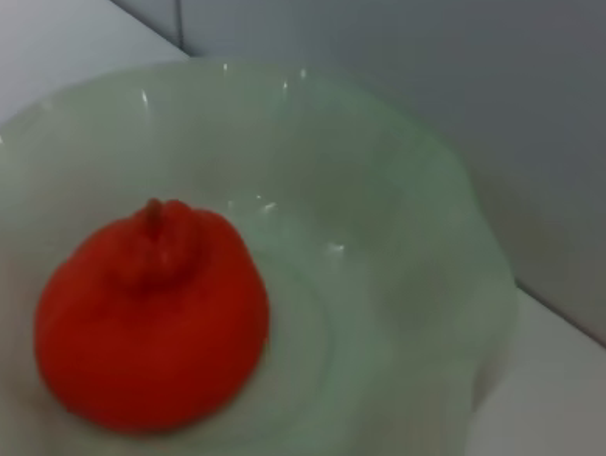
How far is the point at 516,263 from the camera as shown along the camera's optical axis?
402 mm

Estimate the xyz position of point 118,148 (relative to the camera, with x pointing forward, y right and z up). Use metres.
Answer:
(0.393, -0.075, 0.033)

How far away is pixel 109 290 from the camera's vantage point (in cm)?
32.6

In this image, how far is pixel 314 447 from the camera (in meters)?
0.35

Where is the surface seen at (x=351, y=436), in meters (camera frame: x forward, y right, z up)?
(0.353, 0.018, -0.077)

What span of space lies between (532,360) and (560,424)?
0.03 m

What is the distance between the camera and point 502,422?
1.207 ft

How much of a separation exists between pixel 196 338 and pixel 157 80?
0.12 m

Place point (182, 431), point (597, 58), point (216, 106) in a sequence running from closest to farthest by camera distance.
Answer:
1. point (597, 58)
2. point (182, 431)
3. point (216, 106)

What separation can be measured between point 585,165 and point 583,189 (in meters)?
0.01

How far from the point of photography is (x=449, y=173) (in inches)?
14.58

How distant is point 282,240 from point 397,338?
7.0 cm

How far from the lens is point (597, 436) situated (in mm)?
366

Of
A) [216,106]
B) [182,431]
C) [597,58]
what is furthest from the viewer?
[216,106]

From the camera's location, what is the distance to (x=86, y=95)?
15.22 inches

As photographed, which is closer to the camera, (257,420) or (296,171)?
(257,420)

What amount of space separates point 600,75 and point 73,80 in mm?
268

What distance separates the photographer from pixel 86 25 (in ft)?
1.63

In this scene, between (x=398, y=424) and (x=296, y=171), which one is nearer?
(x=398, y=424)

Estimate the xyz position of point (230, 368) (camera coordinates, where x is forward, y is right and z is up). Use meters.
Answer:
(0.348, -0.026, -0.051)

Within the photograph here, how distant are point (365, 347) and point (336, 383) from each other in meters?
0.02

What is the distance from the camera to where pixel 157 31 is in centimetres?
50.1

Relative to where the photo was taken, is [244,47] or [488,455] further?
[244,47]
